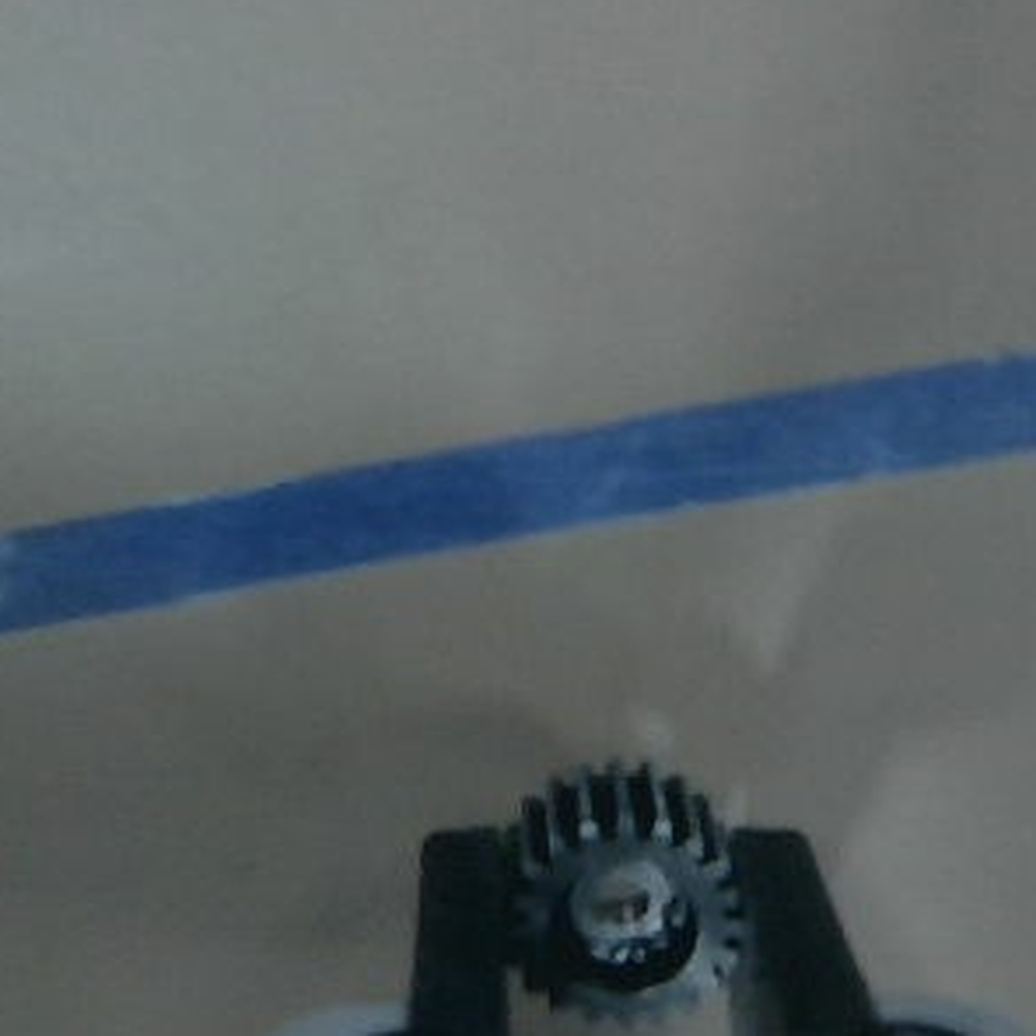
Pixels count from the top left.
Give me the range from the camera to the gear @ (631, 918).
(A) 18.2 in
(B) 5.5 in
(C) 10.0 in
B

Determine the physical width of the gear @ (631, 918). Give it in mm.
19 mm

